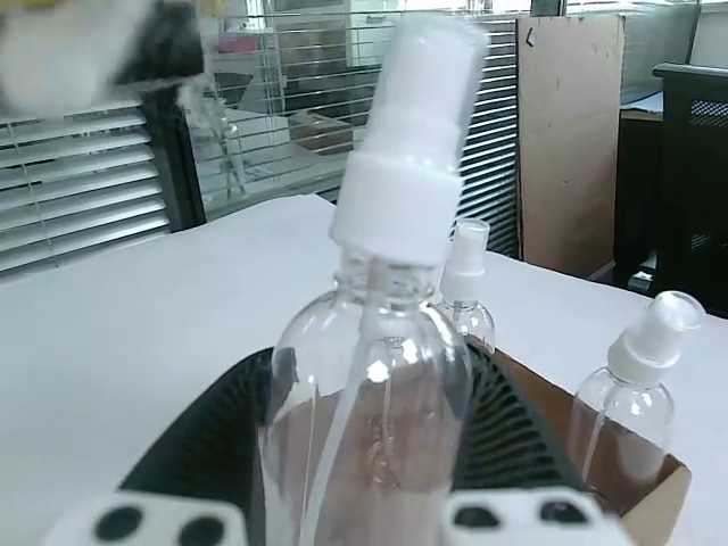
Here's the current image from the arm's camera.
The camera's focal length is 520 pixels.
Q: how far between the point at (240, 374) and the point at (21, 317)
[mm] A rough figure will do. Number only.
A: 530
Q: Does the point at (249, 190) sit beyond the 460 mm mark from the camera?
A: yes
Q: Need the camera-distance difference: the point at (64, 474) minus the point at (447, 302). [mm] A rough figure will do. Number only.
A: 59
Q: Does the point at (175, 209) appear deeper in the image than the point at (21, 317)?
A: yes
